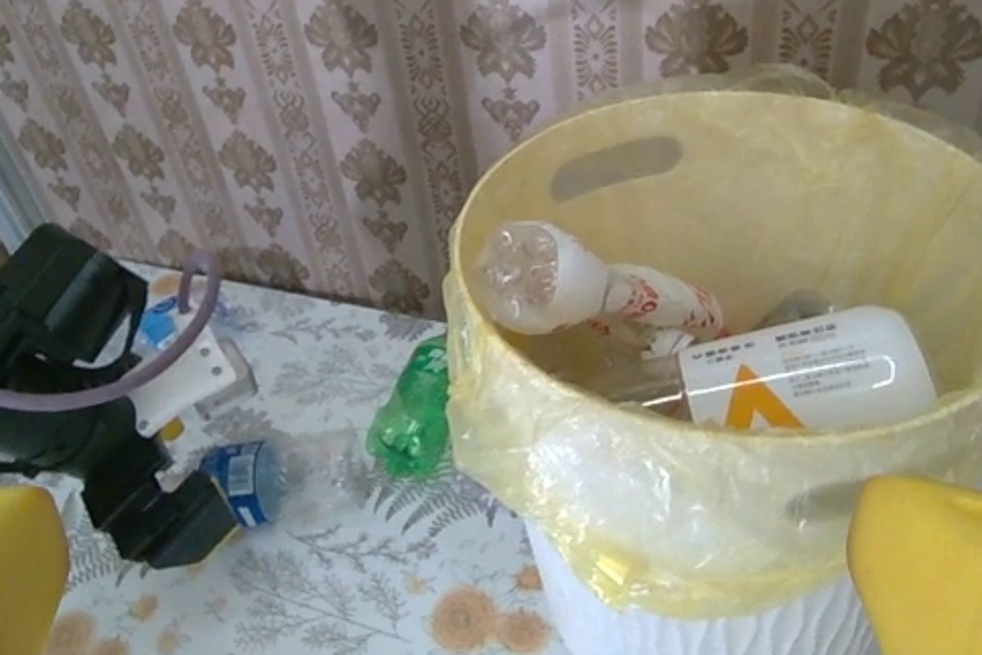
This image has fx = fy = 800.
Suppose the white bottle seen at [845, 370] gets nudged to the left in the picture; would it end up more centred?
yes
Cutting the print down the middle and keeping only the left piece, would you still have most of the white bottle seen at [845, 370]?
no
